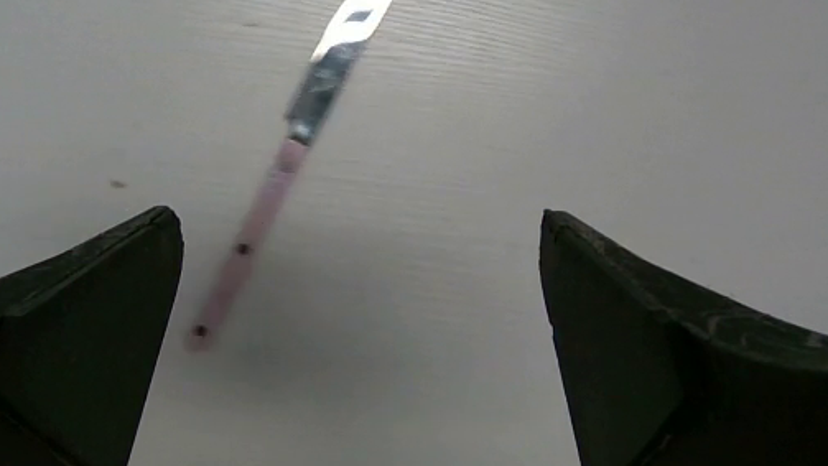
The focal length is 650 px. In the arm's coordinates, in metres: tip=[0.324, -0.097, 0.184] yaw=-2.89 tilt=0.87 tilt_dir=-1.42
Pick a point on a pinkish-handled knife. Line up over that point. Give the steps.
Pinkish-handled knife: at (354, 22)
Where the gripper would land: (331, 177)
Error right in the picture ≈ 0.011 m
Error up in the picture ≈ 0.077 m
Picture right, in the arm's axes = (cos(yaw), sin(yaw)) = (cos(-2.89), sin(-2.89)) = (-0.969, -0.249)
Picture up, in the arm's axes = (-sin(yaw), cos(yaw)) = (0.249, -0.969)
Move = error right · picture right + error up · picture up = 0.011 · (-0.969, -0.249) + 0.077 · (0.249, -0.969) = (0.009, -0.077) m
Target = tip + move = (0.324, -0.097) + (0.009, -0.077) = (0.333, -0.174) m
Distance to move = √(0.009² + (-0.077)²) = 0.078 m
Already lined up (within 0.02 m)? 0.078 ≥ 0.02, so no
